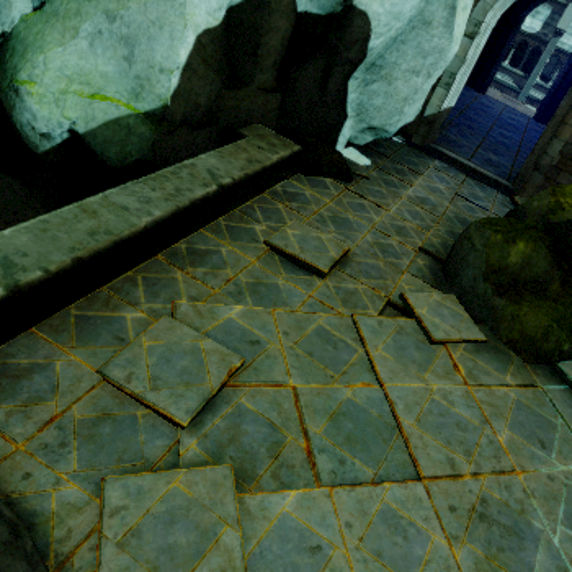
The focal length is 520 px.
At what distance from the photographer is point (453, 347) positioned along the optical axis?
7116 millimetres

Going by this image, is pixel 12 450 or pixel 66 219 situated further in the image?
pixel 66 219

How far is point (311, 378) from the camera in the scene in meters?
5.99

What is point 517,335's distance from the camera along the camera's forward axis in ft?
25.0

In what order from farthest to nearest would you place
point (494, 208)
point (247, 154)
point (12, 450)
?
point (494, 208) > point (247, 154) > point (12, 450)

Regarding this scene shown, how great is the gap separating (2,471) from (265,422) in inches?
86.9

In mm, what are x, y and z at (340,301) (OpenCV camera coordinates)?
(804, 206, 7356)

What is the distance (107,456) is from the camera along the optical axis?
469 centimetres

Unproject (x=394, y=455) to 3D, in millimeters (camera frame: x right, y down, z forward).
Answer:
(1158, 1755, 5457)

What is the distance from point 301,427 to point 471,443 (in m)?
2.00

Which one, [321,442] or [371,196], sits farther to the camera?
[371,196]

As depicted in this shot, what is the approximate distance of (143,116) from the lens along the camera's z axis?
26.0 feet

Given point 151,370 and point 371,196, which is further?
point 371,196

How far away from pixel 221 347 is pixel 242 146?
4.00 metres

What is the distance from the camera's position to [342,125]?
36.7ft

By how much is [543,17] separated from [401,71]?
92.1ft

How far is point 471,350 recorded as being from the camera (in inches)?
283

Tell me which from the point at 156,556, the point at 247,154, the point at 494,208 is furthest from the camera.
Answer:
the point at 494,208

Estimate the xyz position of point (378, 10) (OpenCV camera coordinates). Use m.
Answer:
(1.72, -5.07, 9.22)

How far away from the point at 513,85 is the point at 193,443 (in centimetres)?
3546

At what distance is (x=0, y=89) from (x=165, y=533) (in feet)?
24.9

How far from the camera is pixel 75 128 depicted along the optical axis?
327 inches

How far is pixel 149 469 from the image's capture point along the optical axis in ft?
15.4
